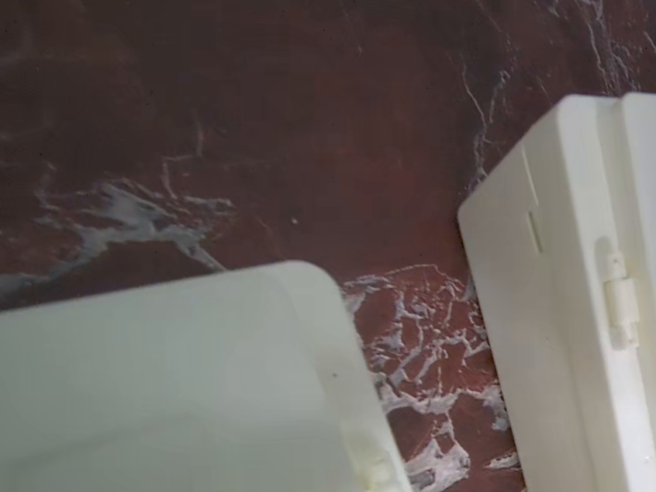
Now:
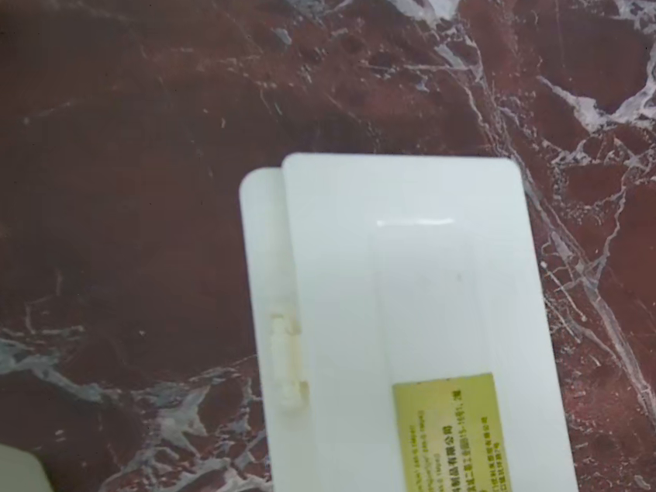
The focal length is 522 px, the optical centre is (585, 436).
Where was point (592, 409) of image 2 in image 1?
out of view
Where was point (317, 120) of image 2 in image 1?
[461, 17]
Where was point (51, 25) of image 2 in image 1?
out of view
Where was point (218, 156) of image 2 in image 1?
[367, 30]
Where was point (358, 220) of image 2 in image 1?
out of view
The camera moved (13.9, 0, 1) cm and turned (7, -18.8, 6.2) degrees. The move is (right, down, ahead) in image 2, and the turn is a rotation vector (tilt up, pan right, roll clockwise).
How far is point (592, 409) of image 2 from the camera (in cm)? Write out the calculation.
Same point in image 1: out of view, so can't triangulate
Depth by eye ≈ 27.1 cm
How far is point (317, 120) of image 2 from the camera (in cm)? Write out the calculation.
Same point in image 1: (461, 17)
Lens distortion: small, but non-square pixels can throw off triangulation
Depth by eye ≈ 25.3 cm
